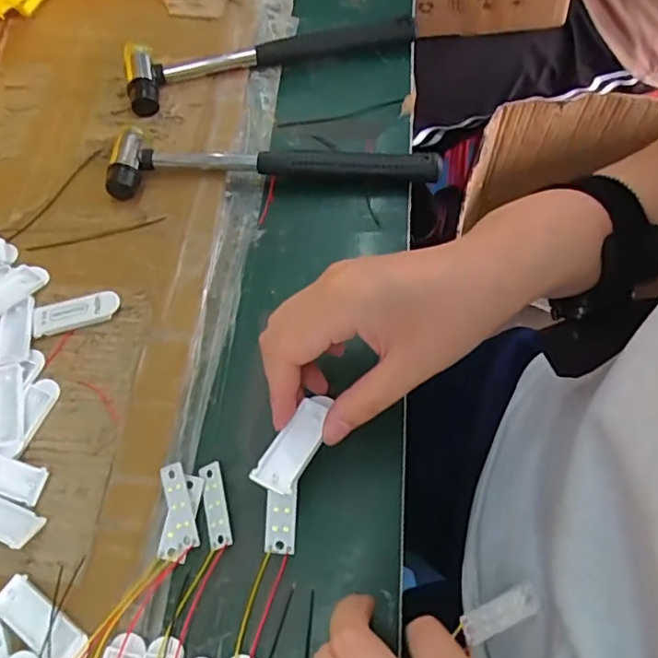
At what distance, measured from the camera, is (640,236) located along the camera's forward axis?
0.300 m

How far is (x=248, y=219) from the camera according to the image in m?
0.411

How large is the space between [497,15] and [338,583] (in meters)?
0.638

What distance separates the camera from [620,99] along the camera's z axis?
747mm

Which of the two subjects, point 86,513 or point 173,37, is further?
point 173,37

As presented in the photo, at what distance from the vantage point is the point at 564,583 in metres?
0.285

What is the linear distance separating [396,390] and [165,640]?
17.6 centimetres

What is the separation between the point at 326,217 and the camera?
0.413 m

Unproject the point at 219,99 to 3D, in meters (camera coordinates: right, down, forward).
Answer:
(-0.087, -0.182, 0.458)

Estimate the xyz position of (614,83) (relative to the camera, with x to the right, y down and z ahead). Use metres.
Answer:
(0.356, -0.307, 0.726)

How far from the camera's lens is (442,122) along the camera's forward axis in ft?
2.510

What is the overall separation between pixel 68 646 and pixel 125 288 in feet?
0.702

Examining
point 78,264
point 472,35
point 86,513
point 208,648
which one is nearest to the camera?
point 208,648

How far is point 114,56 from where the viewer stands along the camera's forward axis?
1.589 feet

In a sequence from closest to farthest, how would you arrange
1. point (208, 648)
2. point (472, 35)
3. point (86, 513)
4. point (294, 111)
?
point (208, 648)
point (86, 513)
point (294, 111)
point (472, 35)

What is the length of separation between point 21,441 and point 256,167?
0.238 metres

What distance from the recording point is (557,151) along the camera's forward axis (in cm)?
83.1

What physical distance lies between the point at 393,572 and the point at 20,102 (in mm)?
464

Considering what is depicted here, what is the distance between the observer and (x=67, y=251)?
404 mm

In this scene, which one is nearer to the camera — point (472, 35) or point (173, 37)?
point (173, 37)

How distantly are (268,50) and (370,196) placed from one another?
15.7 centimetres

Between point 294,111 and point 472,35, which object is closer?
point 294,111

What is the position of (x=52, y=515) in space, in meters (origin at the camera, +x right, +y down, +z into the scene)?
(-0.160, 0.108, 0.327)
